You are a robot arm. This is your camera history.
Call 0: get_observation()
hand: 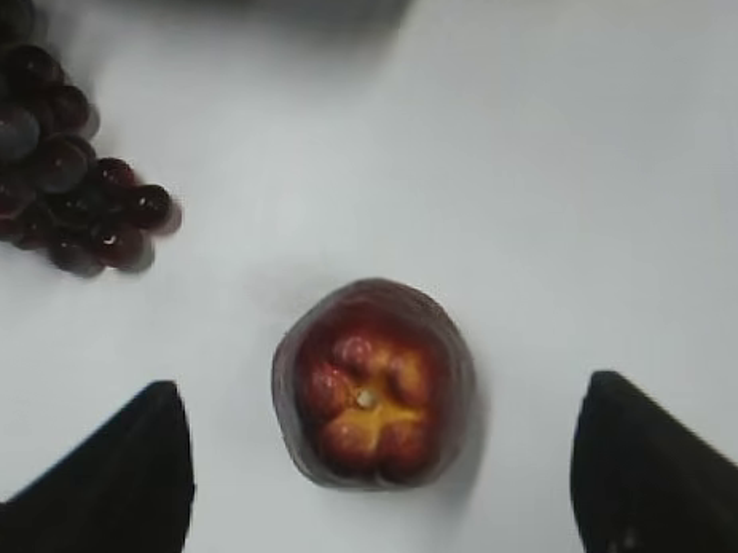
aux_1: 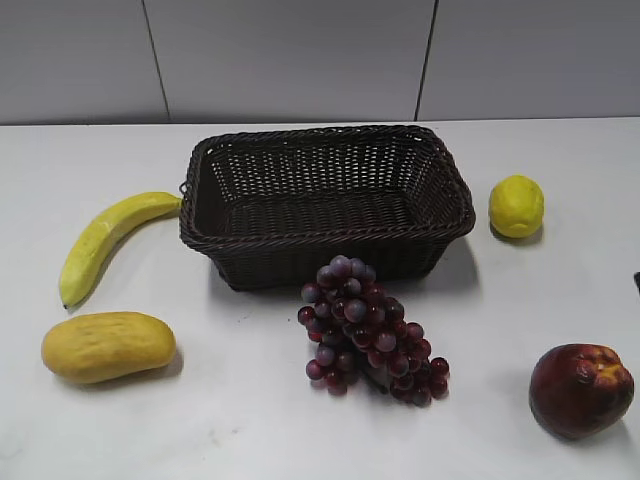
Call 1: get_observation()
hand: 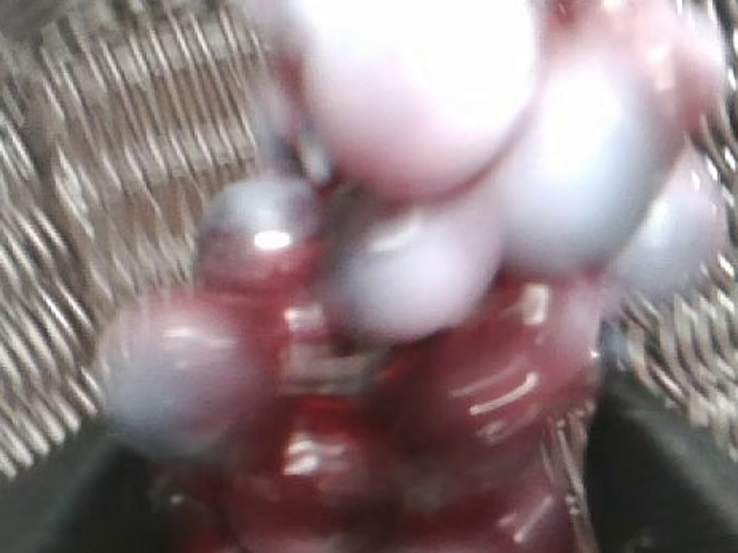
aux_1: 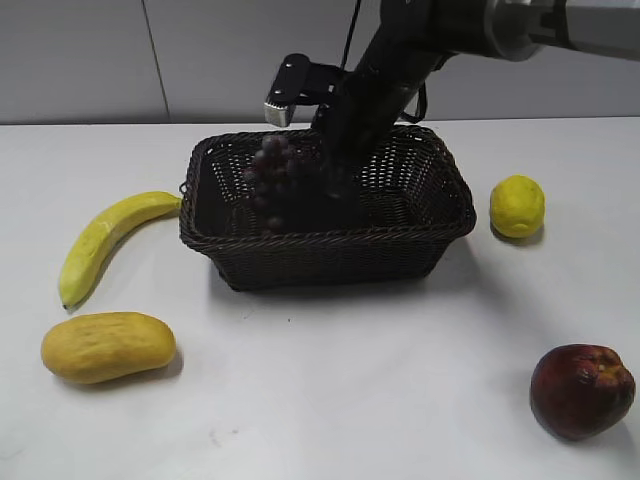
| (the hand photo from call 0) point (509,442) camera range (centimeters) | 28.8 |
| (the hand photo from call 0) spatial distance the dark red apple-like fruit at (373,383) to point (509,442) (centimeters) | 8.9 |
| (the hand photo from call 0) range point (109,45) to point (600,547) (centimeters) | 28.8 |
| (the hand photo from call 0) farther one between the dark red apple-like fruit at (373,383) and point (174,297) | point (174,297) |
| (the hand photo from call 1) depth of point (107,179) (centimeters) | 23.9 |
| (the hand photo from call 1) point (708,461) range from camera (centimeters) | 9.0 |
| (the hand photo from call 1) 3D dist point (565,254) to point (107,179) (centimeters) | 18.3 |
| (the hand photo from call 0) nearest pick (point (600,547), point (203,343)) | point (600,547) |
